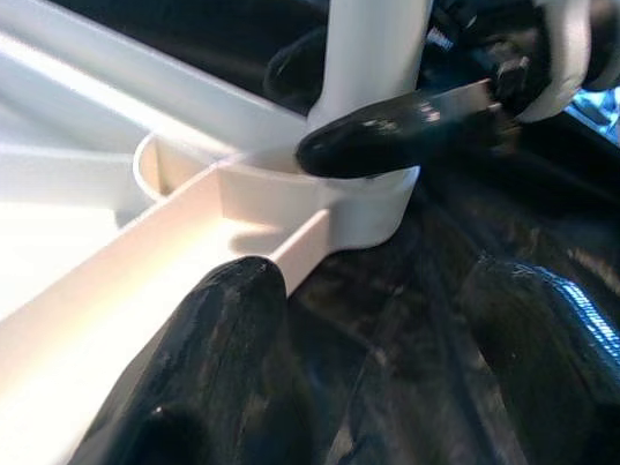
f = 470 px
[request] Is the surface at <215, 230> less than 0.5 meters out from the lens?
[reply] Yes.
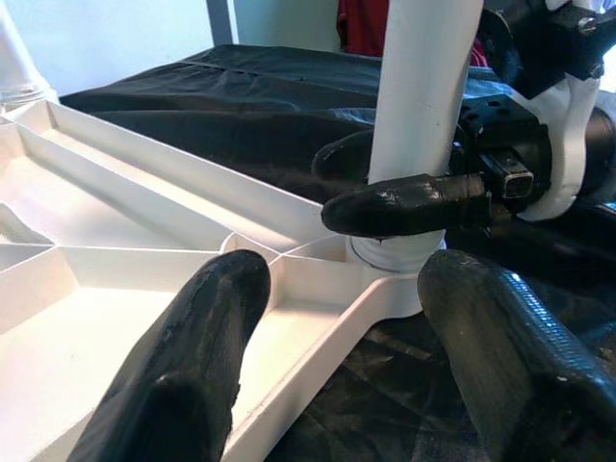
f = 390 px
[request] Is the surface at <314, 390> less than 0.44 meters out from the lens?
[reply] Yes.
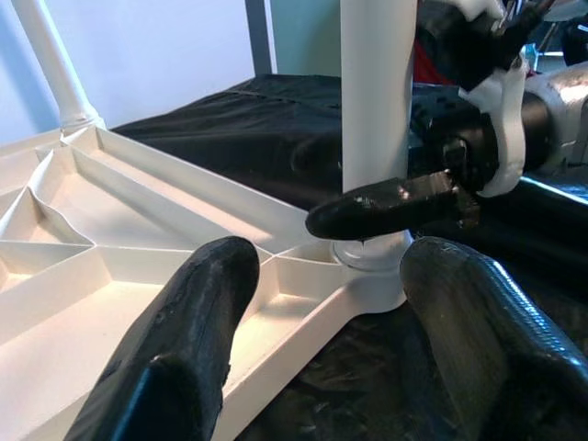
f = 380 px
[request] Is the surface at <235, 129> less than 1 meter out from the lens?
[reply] Yes.
